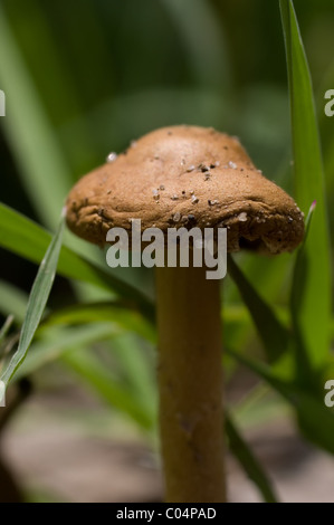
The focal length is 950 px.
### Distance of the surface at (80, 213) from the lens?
10.1 cm.

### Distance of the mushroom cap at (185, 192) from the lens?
9.4 cm.

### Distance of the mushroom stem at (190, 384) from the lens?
10.5 cm.

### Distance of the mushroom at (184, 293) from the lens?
10.4 cm.

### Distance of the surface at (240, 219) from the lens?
9.2 cm.

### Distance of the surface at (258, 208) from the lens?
9.4 cm.

